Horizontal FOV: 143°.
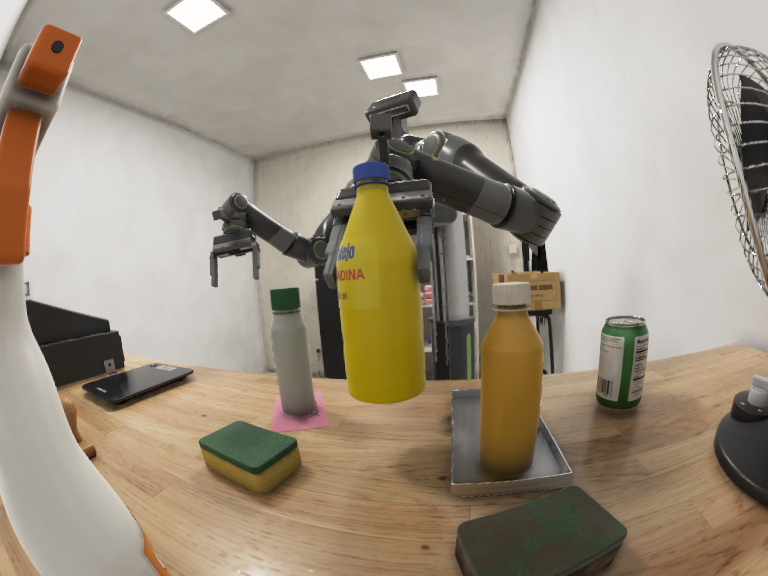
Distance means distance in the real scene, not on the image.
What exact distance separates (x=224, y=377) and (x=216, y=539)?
45.1cm

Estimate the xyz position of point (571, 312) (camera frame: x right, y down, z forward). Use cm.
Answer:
(108.8, 14.2, 155.9)

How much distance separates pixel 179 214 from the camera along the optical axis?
2264 mm

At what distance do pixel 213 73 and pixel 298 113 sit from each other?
3.113 feet

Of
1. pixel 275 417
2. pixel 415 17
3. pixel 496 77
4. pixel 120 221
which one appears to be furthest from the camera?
pixel 496 77

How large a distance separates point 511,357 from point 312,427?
0.265m

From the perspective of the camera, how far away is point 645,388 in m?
0.318

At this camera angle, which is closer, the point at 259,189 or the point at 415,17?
the point at 415,17

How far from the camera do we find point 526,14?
1.178 metres

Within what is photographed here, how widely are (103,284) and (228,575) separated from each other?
2.333 meters

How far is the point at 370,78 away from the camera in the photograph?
1946mm

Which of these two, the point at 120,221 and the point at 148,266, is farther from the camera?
the point at 148,266

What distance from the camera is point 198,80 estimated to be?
1582mm

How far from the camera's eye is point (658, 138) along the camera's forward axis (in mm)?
579

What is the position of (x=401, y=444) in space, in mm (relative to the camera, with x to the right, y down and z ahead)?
(19, 172, 309)

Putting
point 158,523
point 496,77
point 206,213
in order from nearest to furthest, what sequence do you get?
point 158,523
point 496,77
point 206,213

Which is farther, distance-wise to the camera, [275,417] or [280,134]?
[280,134]

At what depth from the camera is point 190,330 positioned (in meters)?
2.364

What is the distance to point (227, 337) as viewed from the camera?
2.853 m

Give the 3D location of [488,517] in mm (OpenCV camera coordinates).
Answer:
(66, 145, 149)

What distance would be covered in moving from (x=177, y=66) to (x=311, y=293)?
2.525m

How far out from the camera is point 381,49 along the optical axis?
1.628 m

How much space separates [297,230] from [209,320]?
1346mm
